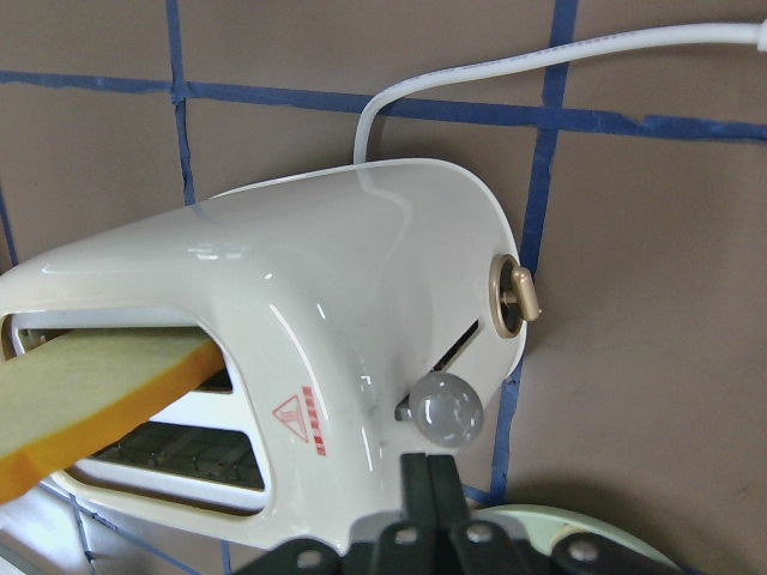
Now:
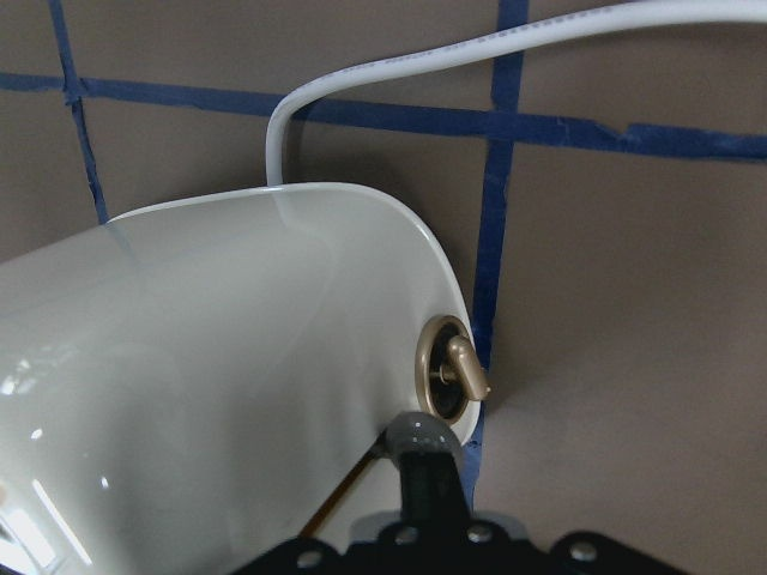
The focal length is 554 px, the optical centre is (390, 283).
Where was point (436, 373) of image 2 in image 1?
[501, 298]
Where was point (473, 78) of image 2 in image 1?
[528, 82]
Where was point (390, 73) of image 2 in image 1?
[464, 77]
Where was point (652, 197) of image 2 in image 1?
[662, 169]
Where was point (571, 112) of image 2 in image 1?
[602, 106]
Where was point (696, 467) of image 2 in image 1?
[695, 385]
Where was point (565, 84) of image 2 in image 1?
[598, 86]
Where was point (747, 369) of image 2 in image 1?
[733, 300]
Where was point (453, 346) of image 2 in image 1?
[516, 273]
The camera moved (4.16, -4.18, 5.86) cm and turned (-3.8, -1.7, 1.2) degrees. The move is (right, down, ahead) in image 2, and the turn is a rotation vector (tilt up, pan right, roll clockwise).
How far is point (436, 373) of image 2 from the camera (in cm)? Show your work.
In image 1: (501, 298)
Lens distortion: small
With the camera's turn undone = (501, 298) rotated by (3.8, 1.7, -1.2) degrees = (518, 259)
Parallax in y = 259 − 373 = -114 px
Pixels from centre = 259 − 283 = -24 px
Depth = (focal length × move down − pixels from centre × move ahead) / parallax = (554 × (-4.18) − (-24) × 5.86) / (-114) = (-2315.72 − (-140.64)) / (-114) = -2175.08 / (-114) = 19.1 cm
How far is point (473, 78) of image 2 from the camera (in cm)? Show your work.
In image 1: (528, 82)
Lens distortion: small
With the camera's turn undone = (528, 82) rotated by (3.8, 1.7, -1.2) degrees = (545, 34)
Parallax in x = 545 − 473 = 72 px
Pixels from centre = 545 − 390 = 155 px
Depth = (focal length × move right − pixels from centre × move ahead) / parallax = (554 × 4.16 − 155 × 5.86) / 72 = (2304.64 − 908.3) / 72 = 1396.34 / 72 = 19.4 cm
